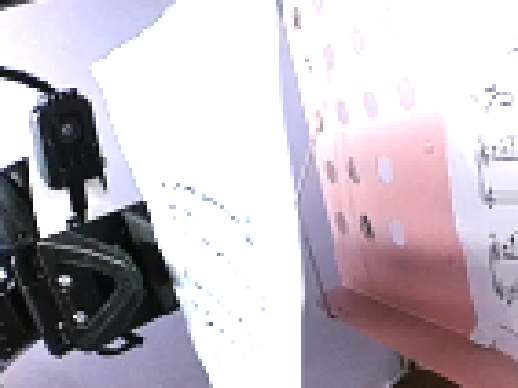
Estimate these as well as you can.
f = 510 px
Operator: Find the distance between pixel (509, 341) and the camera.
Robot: 8.8 in
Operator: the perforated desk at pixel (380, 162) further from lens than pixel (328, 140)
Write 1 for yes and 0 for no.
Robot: 0
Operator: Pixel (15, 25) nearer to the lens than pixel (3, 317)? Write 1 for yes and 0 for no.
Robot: 0
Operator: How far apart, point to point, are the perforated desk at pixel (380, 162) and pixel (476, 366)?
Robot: 5.7 in
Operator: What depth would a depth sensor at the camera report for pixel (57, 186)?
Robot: 11.0 in
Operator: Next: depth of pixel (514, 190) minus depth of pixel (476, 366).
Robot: -1.3 in
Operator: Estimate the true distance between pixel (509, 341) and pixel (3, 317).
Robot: 13.9 in
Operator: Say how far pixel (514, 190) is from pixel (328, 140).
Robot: 7.8 in
